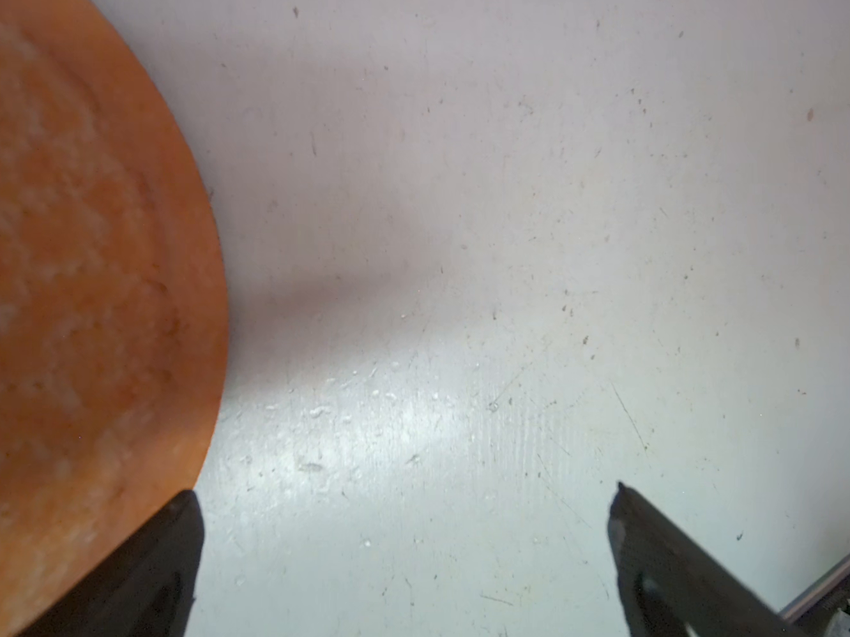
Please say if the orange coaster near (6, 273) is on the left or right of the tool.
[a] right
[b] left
b
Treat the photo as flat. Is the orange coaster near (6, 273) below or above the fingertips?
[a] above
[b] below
a
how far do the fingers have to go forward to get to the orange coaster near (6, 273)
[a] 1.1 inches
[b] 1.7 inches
a
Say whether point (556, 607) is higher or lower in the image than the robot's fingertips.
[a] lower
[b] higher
a
